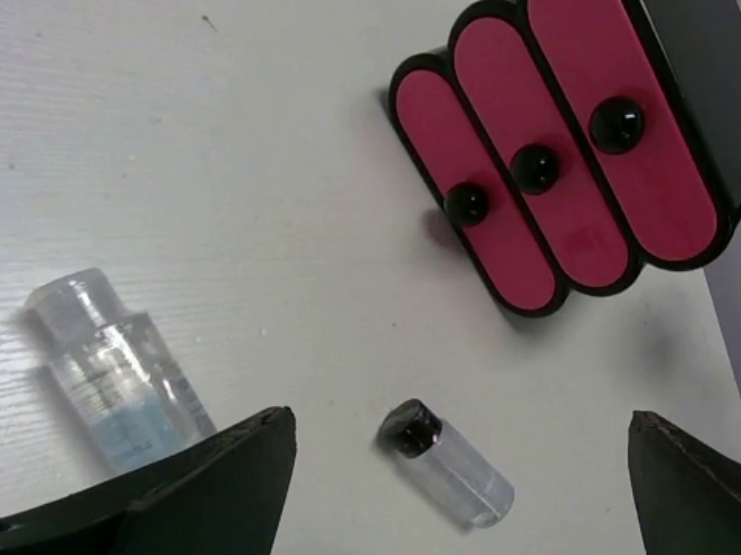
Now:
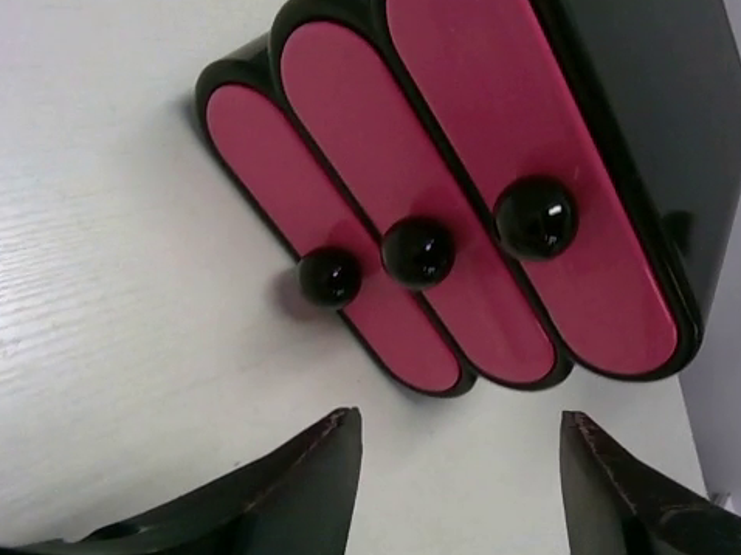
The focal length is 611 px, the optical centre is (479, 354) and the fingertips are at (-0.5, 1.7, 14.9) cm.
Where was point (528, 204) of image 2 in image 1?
[611, 111]
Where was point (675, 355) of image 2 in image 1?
[715, 239]
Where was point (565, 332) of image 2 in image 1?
[637, 232]
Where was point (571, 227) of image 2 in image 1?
[640, 129]
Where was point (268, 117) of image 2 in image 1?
[439, 88]
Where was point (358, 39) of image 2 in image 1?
[507, 26]
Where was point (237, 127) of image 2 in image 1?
[416, 100]
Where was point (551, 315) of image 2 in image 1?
[627, 219]
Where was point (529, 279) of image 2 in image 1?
[612, 191]
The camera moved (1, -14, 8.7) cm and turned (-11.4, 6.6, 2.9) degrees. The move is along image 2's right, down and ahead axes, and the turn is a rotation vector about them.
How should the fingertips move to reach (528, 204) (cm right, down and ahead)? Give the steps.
In image 1: (611, 111)
Lens distortion: small
Corrected for the turn = (611, 111) rotated by (11.4, -6.6, -2.9) degrees = (532, -43)
Shift in y = -43 − 204 = -247 px
Pixels from centre = -43 − 354 = -397 px
Depth = (focal length × move down − pixels from centre × move ahead) ÷ shift = (611 × (-14) − (-397) × 8.7) ÷ (-247) = (-8554 − (-3453.9)) ÷ (-247) = -5100.1 ÷ (-247) = 20.6 cm
Right of the camera = (x − centre x) × depth ÷ focal length = (528 − 479) × 20.6 ÷ 611 = 1.7 cm
Down from the camera = (y − centre y) × depth ÷ focal length = (204 − 354) × 20.6 ÷ 611 = -5.1 cm
Offset = (right, down, depth) − fingertips = (1.7, -5.1, 20.6) − (-0.5, 1.7, 14.9) = (2.2, -6.8, 5.7) cm
Between the fingers? no
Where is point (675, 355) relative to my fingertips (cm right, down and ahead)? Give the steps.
In image 1: (715, 239)
Lens distortion: small
Corrected for the turn = (715, 239) rotated by (11.4, -6.6, -2.9) degrees = (639, 103)
Shift in y = 103 − 355 = -252 px
Pixels from centre = 103 − 354 = -251 px
Depth = (focal length × move down − pixels from centre × move ahead) ÷ shift = (611 × (-14) − (-251) × 8.7) ÷ (-252) = (-8554 − (-2183.7)) ÷ (-252) = -6370.3 ÷ (-252) = 25.3 cm
Right of the camera = (x − centre x) × depth ÷ focal length = (675 − 479) × 25.3 ÷ 611 = 8.1 cm
Down from the camera = (y − centre y) × depth ÷ focal length = (355 − 354) × 25.3 ÷ 611 = 0.0 cm
Offset = (right, down, depth) − fingertips = (8.1, 0.0, 25.3) − (-0.5, 1.7, 14.9) = (8.6, -1.7, 10.4) cm
Between the fingers? no
